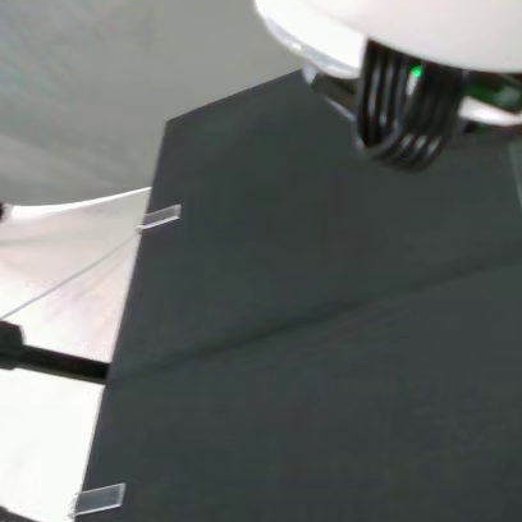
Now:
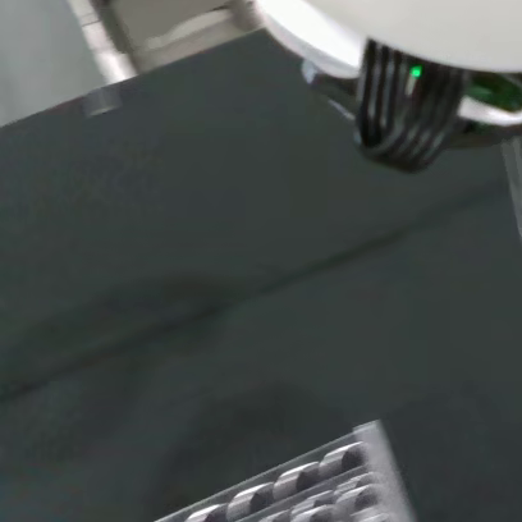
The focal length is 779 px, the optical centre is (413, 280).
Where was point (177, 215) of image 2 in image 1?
out of view
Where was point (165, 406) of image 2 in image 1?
out of view
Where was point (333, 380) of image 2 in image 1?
out of view
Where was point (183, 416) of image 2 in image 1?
out of view
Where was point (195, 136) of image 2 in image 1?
out of view
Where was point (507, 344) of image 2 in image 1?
out of view
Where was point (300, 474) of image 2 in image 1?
out of view
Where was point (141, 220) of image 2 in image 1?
out of view
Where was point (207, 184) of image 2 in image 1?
out of view
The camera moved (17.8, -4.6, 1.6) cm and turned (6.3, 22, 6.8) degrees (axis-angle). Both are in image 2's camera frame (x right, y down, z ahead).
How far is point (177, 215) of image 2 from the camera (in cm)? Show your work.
Match in image 1: out of view, so can't triangulate
Depth by eye ≈ 64.1 cm
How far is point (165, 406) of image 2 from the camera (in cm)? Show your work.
Match in image 1: out of view, so can't triangulate
Depth by eye ≈ 52.4 cm
